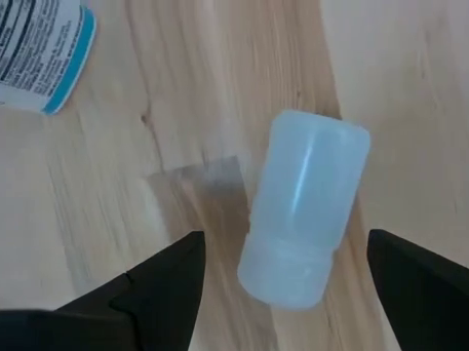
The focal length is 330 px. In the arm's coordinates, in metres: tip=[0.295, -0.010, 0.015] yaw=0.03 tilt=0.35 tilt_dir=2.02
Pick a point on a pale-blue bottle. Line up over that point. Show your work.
Pale-blue bottle: pixel (304, 209)
Going straight down, the gripper lands at: (286, 246)
Error right in the image ≈ 0.006 m
Error up in the image ≈ 0.012 m
Image right, in the arm's axes = (cos(yaw), sin(yaw)) = (cos(0.03), sin(0.03)) = (1.000, 0.030)
Image up, in the arm's axes = (-sin(yaw), cos(yaw)) = (-0.030, 1.000)
Move = error right × image right + error up × image up = 0.006 × (1.000, 0.030) + 0.012 × (-0.030, 1.000) = (0.006, 0.012) m
Target = tip + move = (0.295, -0.010) + (0.006, 0.012) = (0.301, 0.002) m
Distance to move = √(0.006² + 0.012²) = 0.013 m
Lined up before moving (within 0.02 m)? 0.013 < 0.02, so yes
